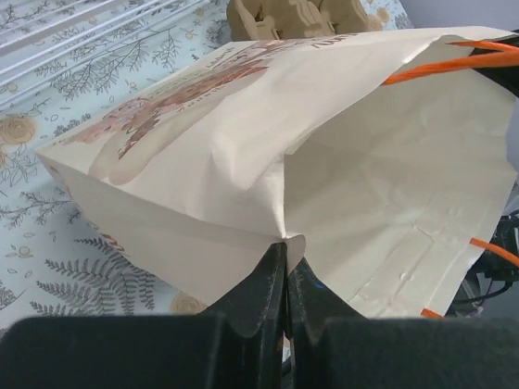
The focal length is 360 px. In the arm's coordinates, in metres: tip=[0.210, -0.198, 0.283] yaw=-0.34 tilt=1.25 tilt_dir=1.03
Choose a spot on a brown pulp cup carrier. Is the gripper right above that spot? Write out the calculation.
Brown pulp cup carrier: pixel (262, 11)
Going straight down, the gripper lands at: (154, 298)
Offset right in the picture ≈ 0.080 m
Offset up in the picture ≈ 0.360 m
Picture right, in the arm's axes = (cos(yaw), sin(yaw)) = (cos(-0.34), sin(-0.34)) = (0.943, -0.333)
Picture up, in the arm's axes = (-sin(yaw), cos(yaw)) = (0.333, 0.943)
Move = offset right · picture right + offset up · picture up = 0.080 · (0.943, -0.333) + 0.360 · (0.333, 0.943) = (0.195, 0.313) m
New position = tip + move = (0.210, -0.198) + (0.195, 0.313) = (0.405, 0.115) m
Length of the move = √(0.195² + 0.313²) = 0.369 m
Lined up (within 0.02 m)? 0.369 ≥ 0.02, so no
